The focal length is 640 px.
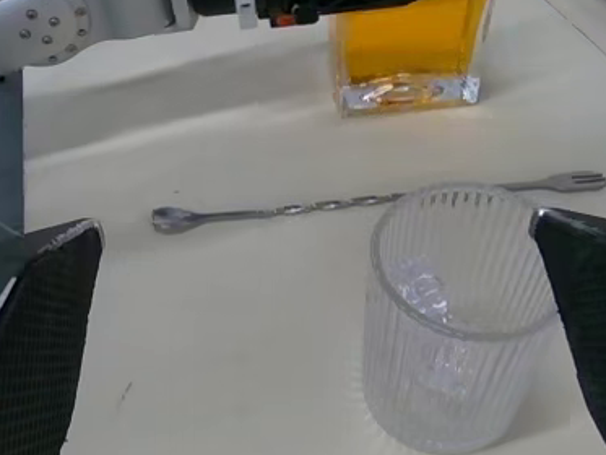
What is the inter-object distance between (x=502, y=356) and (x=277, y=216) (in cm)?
17.2

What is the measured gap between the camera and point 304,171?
377 mm

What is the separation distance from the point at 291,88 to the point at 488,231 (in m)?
0.217

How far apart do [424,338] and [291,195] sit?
17.0 centimetres

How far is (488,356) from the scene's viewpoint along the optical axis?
0.207m

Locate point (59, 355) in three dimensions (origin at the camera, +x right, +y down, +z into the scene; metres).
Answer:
(-0.032, 0.017, 0.082)

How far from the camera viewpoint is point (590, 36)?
456 mm

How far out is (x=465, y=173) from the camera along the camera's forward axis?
37.4 centimetres

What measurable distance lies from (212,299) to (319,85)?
0.591ft

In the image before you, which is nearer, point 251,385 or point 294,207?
point 251,385

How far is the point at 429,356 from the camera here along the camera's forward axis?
215 mm

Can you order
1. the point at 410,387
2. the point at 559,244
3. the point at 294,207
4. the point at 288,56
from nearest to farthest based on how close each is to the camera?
1. the point at 559,244
2. the point at 410,387
3. the point at 294,207
4. the point at 288,56

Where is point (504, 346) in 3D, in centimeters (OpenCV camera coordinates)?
(6.1, 3.6, 20.2)

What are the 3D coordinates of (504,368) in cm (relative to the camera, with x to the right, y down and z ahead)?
(6.5, 4.5, 21.5)

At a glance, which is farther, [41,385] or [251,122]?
[251,122]

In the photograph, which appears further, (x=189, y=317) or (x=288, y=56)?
(x=288, y=56)

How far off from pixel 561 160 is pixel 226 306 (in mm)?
213

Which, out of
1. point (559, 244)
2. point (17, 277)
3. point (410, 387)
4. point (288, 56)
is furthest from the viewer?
point (288, 56)

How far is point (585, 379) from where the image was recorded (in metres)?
0.095

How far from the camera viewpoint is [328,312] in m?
0.315

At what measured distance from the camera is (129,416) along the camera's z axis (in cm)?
28.0

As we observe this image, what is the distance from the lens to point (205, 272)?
0.330 metres
